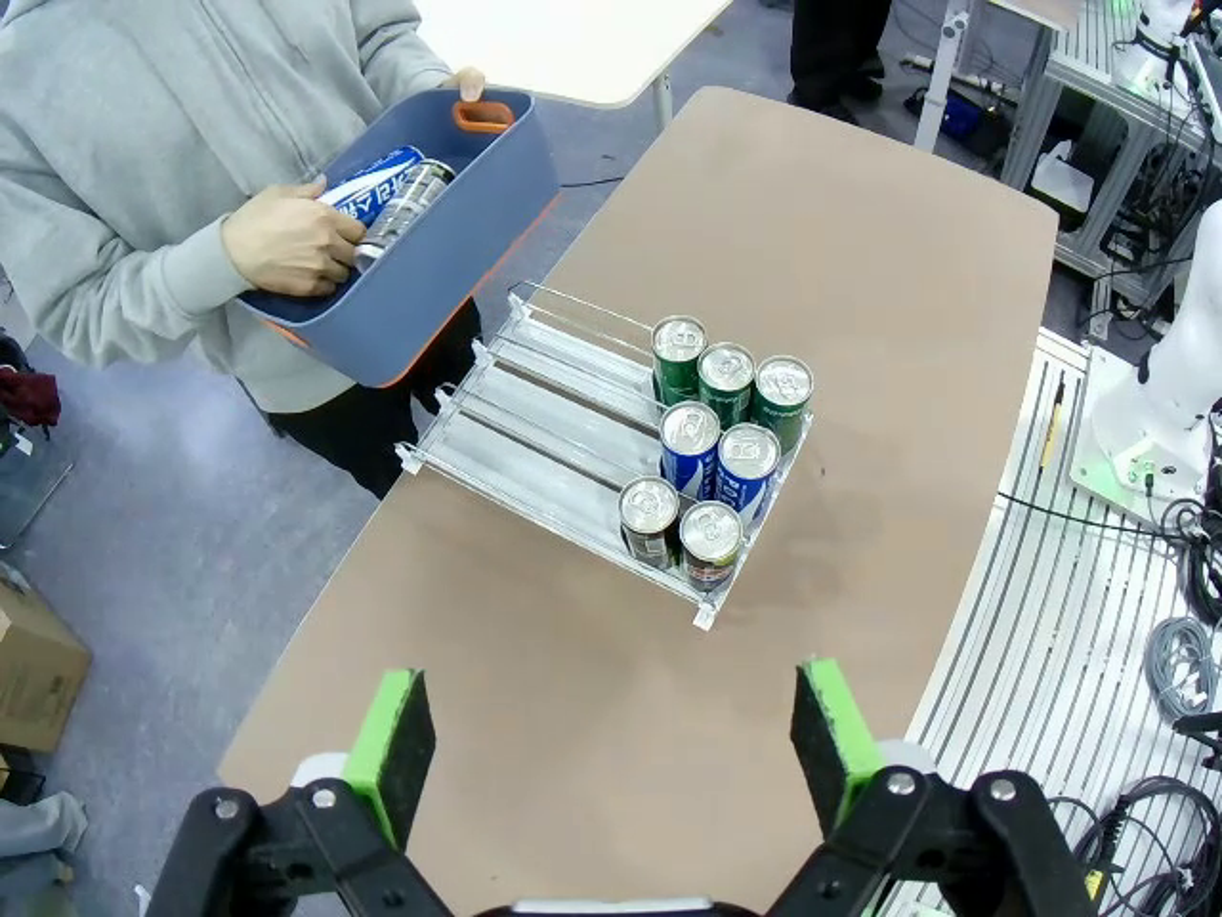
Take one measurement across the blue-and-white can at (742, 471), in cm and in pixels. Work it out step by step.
Actual span ≈ 4.4 cm
Edges: (719, 464), (770, 481)
Span in the image = sqrt((770 - 719)^2 + (481 - 464)^2) = 54 px
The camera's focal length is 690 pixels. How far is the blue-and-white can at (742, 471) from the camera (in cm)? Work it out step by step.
Depth = focal length * actual span / span in the image = 690 * 4.4 / 54 = 56.2 cm
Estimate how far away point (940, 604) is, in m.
0.63
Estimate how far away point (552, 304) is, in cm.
82.6
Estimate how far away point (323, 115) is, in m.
0.58
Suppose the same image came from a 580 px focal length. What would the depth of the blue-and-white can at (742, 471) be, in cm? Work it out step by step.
Depth = focal length * actual span / span in the image = 580 * 4.4 / 54 = 47.3 cm
